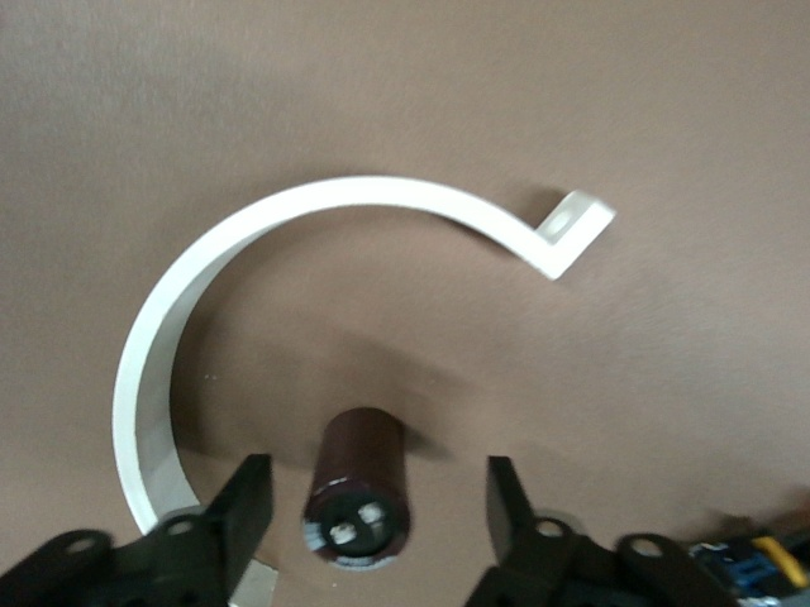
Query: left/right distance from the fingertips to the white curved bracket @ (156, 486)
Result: Left 6.8 cm
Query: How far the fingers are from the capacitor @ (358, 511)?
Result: 3.9 cm
